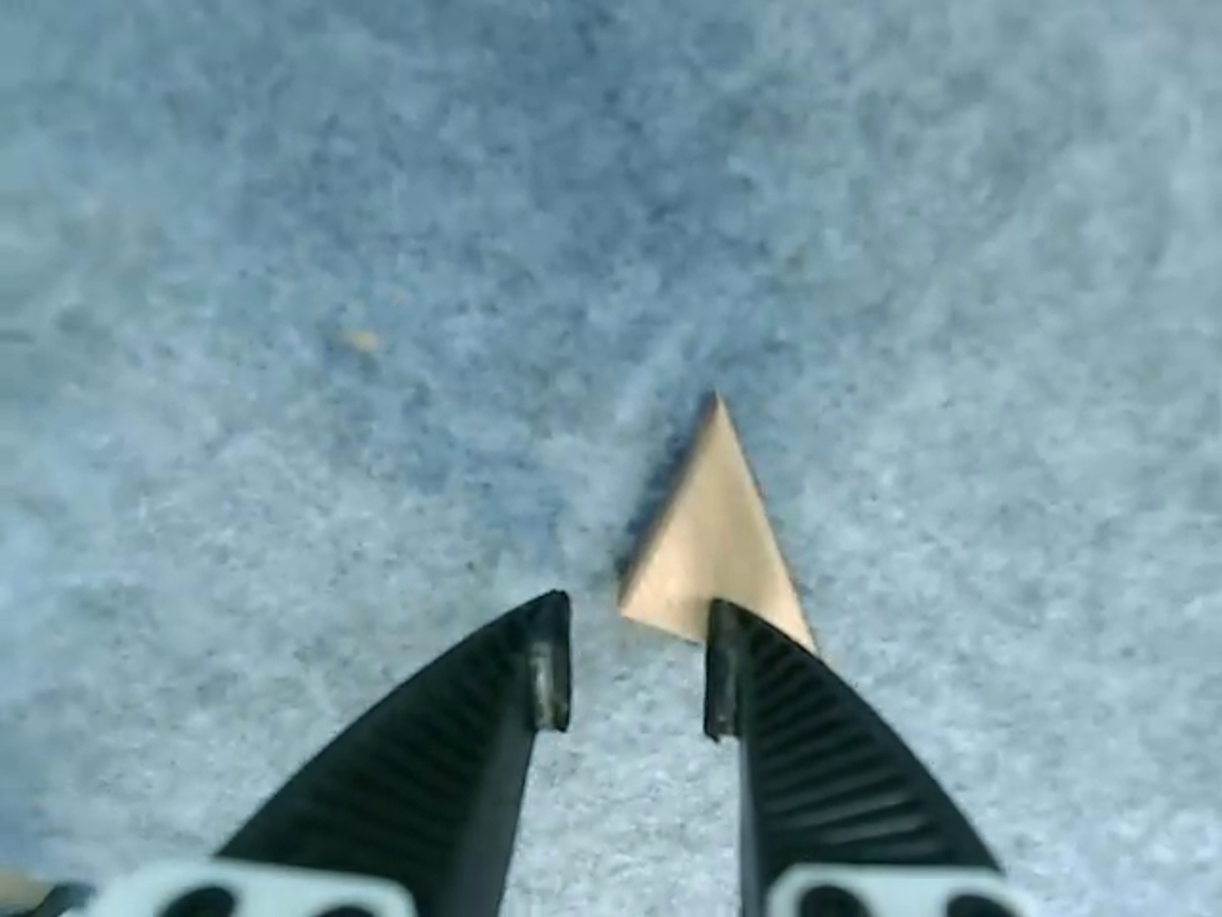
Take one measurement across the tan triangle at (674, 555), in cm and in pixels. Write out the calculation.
Physical size ~ 2.3 cm
Edges: (623, 575), (767, 520)
Apparent size = sqrt((767 - 623)**2 + (575 - 520)**2) = 154 px
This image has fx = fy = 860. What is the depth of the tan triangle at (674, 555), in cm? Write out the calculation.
Distance from the camera = focal length * physical size / apparent size = 860 * 2.3 / 154 = 12.8 cm
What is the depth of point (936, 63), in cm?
9.5
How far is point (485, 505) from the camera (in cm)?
12.3
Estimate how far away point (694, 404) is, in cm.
11.4
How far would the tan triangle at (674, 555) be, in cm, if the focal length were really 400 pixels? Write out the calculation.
Distance from the camera = focal length * physical size / apparent size = 400 * 2.3 / 154 = 6.0 cm
